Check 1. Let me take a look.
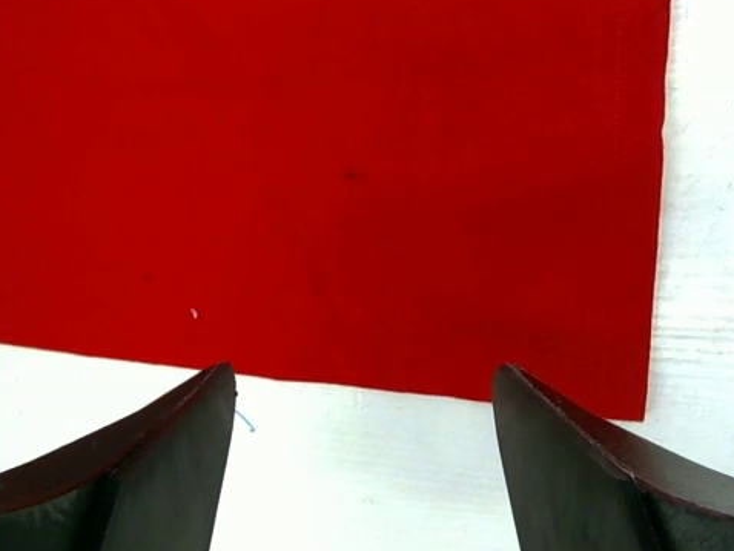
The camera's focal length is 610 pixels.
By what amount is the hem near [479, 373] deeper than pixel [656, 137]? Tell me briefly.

Approximately 3.4 centimeters.

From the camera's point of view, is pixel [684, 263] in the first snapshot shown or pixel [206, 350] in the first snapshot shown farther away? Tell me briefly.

Pixel [206, 350] in the first snapshot shown is further away.

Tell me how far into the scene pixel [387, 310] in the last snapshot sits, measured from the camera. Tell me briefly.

I'd estimate 24.4 centimeters.

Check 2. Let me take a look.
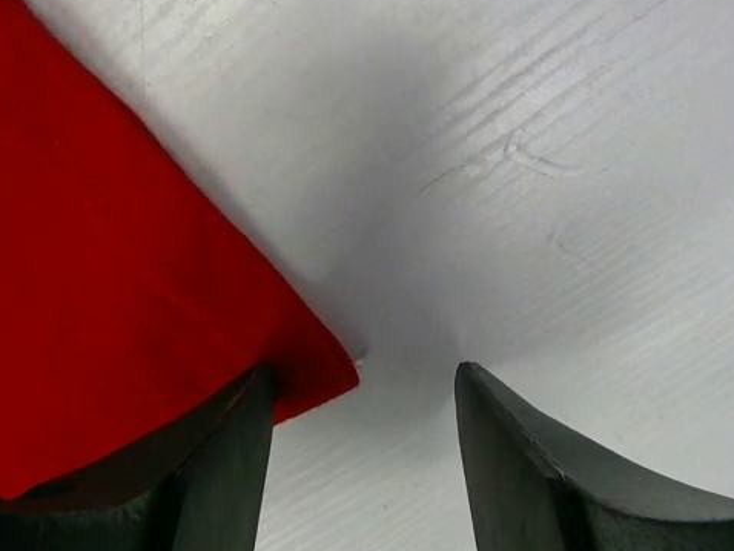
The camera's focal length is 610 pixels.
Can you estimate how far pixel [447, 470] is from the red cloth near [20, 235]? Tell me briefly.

That's roughly 12.1 centimeters.

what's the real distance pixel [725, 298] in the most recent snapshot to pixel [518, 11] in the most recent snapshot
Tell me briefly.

About 8.7 centimeters apart.

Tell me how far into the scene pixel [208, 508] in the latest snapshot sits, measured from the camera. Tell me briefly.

I'd estimate 9.0 centimeters.

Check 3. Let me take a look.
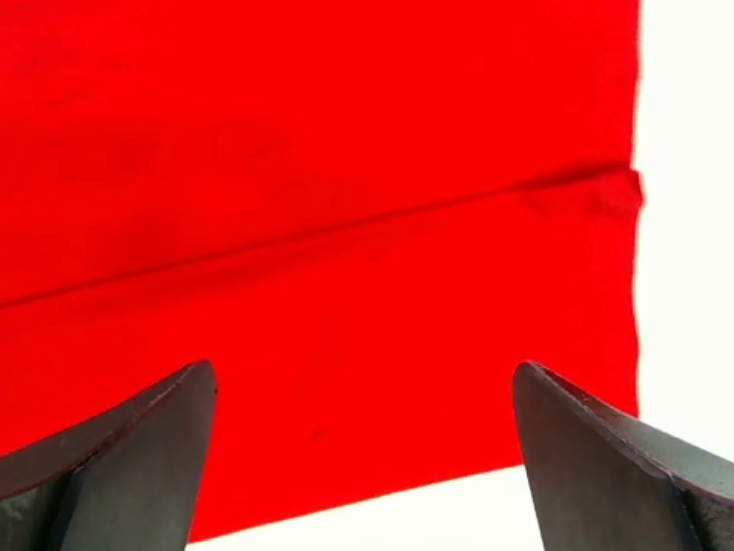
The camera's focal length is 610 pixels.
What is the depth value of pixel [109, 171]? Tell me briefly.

I'd say 21.0 centimeters.

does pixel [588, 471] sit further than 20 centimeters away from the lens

nope

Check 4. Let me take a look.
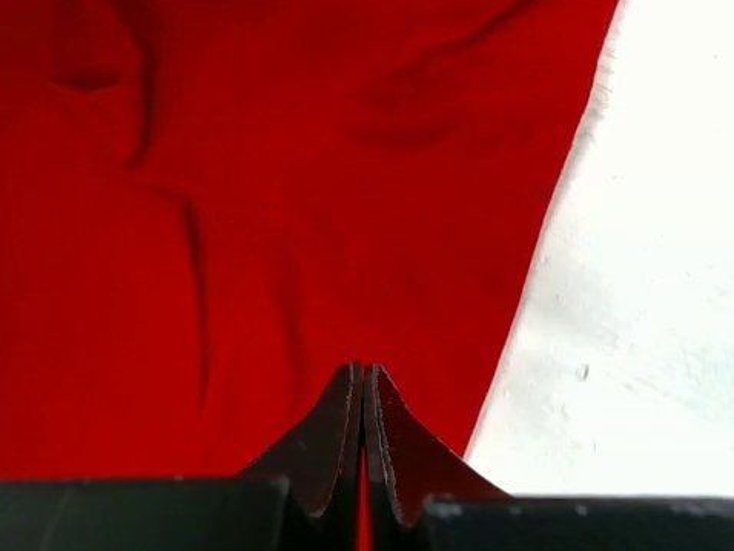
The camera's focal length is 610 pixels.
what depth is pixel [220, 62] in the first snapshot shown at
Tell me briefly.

Maybe 24.4 centimeters.

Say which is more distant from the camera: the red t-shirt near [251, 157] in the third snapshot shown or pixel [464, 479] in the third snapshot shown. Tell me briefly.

My answer is pixel [464, 479] in the third snapshot shown.

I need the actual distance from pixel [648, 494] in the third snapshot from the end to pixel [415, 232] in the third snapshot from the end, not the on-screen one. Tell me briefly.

Just about 7.9 centimeters.

